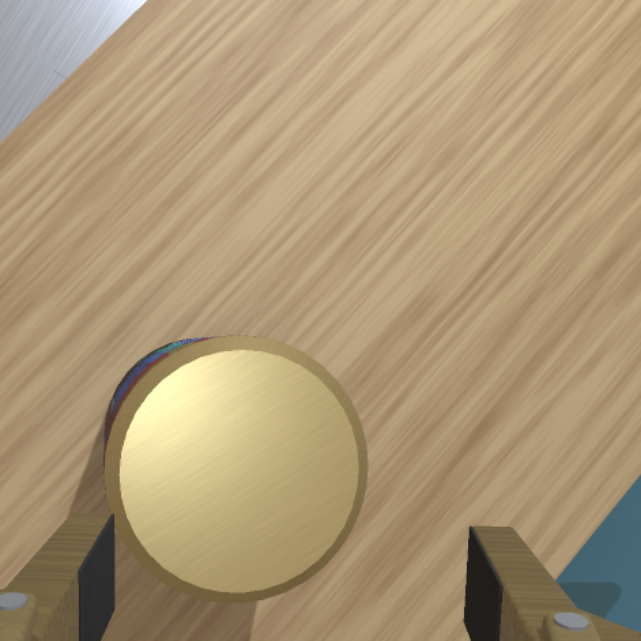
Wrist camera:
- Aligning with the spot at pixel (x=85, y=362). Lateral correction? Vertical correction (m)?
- Slide 0.081 m left and 0.007 m up.
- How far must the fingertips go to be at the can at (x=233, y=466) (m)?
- approx 0.071 m
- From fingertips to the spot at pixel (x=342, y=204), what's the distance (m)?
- My estimate: 0.215 m.
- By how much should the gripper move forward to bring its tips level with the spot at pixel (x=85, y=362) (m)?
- 0.170 m forward.
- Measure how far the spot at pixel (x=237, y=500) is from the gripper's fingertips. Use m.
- The spot at pixel (x=237, y=500) is 0.070 m away.
